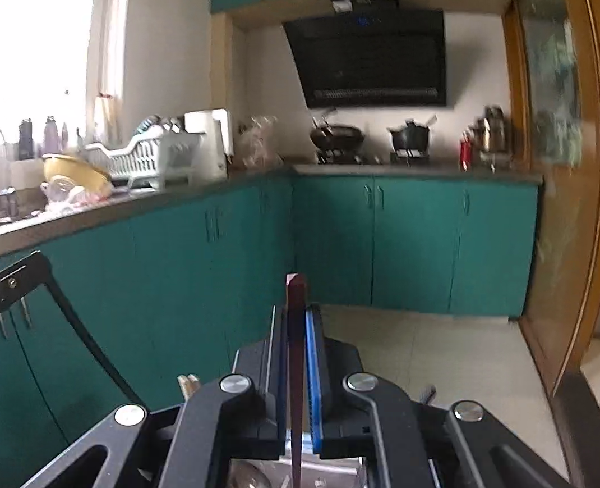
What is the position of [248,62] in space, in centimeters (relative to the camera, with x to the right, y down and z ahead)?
(-36.8, -128.1, 219.7)

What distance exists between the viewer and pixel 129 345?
32.12 inches

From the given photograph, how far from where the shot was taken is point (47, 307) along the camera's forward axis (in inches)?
22.81

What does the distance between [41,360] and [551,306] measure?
1774mm

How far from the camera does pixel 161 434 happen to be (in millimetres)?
68

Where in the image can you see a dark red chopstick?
[295,398]

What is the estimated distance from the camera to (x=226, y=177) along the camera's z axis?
129.1cm

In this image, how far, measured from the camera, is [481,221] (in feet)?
5.047

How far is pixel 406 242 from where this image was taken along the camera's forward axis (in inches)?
66.89

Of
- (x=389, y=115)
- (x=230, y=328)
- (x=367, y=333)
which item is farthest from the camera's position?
(x=389, y=115)

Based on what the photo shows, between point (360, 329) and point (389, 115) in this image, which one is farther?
point (389, 115)

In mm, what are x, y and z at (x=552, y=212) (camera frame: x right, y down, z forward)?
(1164, -132, 1283)

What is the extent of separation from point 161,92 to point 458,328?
6.460 feet

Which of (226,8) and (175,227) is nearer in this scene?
(175,227)

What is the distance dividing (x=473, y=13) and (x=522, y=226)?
4.588 feet

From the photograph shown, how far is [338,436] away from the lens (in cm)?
6.9

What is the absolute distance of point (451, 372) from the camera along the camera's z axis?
132.2cm

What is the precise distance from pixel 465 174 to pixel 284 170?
89.6cm
